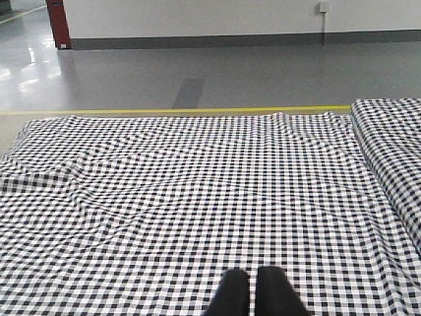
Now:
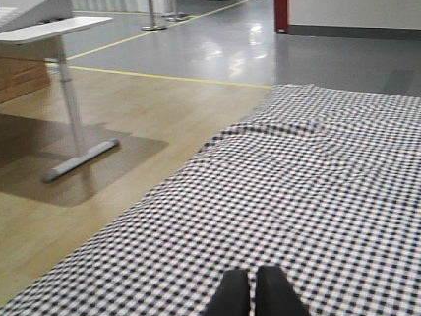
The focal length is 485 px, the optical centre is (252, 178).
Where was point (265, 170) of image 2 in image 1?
out of view
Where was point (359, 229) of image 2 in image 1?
[110, 310]
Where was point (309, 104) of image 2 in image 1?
[68, 142]
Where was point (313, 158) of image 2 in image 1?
[64, 216]
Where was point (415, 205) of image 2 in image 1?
[180, 258]
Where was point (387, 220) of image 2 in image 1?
[145, 287]
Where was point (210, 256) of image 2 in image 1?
out of view
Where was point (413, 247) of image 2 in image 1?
out of view
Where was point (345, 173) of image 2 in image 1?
[102, 231]
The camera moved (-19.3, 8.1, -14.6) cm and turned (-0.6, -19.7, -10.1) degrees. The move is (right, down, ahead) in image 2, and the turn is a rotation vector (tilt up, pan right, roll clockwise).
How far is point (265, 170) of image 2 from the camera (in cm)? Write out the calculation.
In image 1: out of view, so can't triangulate
Depth by eye ≈ 120.3 cm
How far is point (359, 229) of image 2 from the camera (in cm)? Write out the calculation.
In image 1: (110, 310)
Lens distortion: small
Without the rotation = (110, 310) rotated by (0.6, 19.7, 10.1) degrees = (261, 287)
Disparity in x = 261 - 359 = -98 px
Pixels from centre = 261 - 252 = 9 px
Depth = (focal length * move right - pixels from centre * move ahead) / disparity = (485 * (-19.3) - 9 * (-14.6)) / (-98) = (-9360.5 - (-131.4)) / (-98) = -9229.1 / (-98) = 94.2 cm
